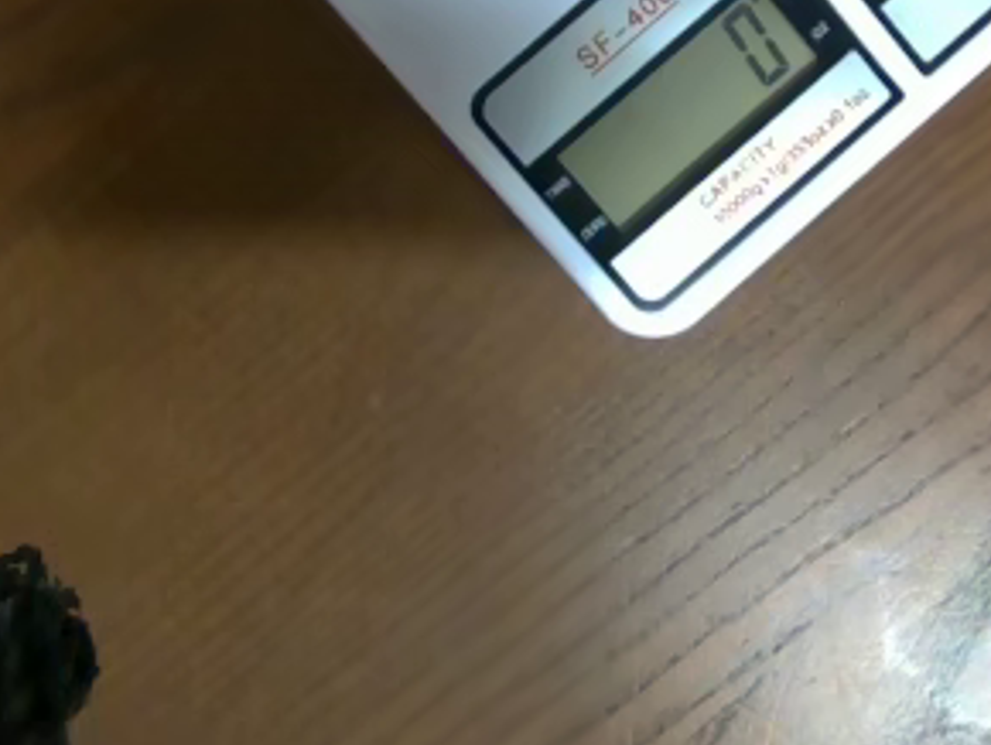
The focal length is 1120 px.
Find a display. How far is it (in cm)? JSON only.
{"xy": [722, 76], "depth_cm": 21.7}
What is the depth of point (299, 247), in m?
0.233
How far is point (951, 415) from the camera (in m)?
0.237
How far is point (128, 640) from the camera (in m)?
0.232
